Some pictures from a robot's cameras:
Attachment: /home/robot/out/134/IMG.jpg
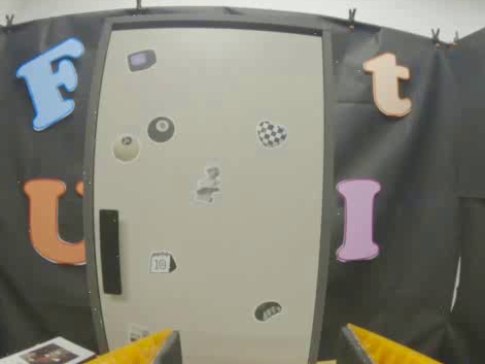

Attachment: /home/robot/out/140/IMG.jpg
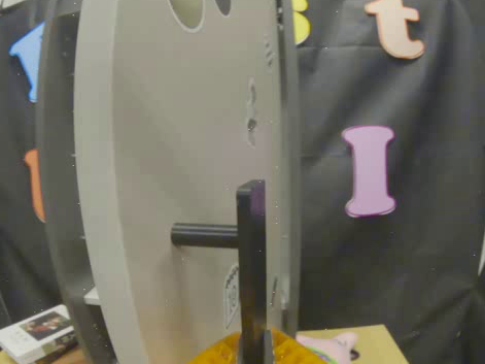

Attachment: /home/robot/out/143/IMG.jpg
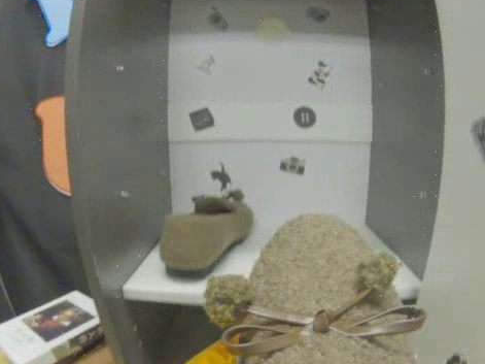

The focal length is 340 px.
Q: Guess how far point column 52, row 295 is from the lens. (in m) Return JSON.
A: {"value_m": 0.859}
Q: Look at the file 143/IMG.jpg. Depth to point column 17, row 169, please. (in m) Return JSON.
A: {"value_m": 0.818}
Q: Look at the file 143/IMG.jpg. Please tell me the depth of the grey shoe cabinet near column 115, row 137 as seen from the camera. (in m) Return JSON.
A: {"value_m": 0.366}
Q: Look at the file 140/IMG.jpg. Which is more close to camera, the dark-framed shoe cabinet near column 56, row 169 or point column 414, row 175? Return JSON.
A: {"value": "dark-framed shoe cabinet near column 56, row 169"}
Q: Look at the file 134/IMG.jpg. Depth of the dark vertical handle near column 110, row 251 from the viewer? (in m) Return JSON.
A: {"value_m": 0.484}
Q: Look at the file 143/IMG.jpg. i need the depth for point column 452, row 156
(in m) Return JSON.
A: {"value_m": 0.270}
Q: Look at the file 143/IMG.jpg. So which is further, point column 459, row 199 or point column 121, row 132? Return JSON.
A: {"value": "point column 121, row 132"}
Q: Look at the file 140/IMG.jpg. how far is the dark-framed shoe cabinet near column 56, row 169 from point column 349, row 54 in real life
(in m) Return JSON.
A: {"value_m": 0.940}
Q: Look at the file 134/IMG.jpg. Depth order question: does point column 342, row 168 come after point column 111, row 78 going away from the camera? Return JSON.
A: {"value": true}
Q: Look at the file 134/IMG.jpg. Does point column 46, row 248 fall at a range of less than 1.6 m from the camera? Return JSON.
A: {"value": true}
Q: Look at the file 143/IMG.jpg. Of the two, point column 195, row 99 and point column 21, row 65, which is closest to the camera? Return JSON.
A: {"value": "point column 195, row 99"}
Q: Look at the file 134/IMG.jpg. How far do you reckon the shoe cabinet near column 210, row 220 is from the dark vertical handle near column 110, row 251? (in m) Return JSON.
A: {"value_m": 0.166}
